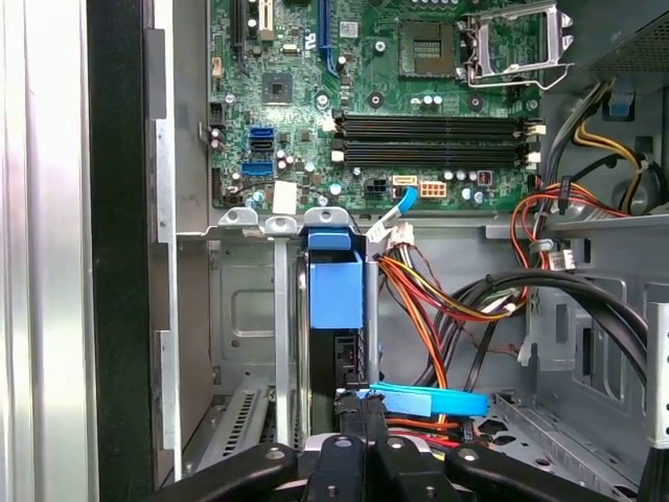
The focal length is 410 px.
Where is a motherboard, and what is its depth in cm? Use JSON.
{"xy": [345, 105], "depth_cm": 30.6}
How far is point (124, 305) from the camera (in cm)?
14.5
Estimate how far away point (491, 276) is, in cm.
27.3
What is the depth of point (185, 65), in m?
0.252
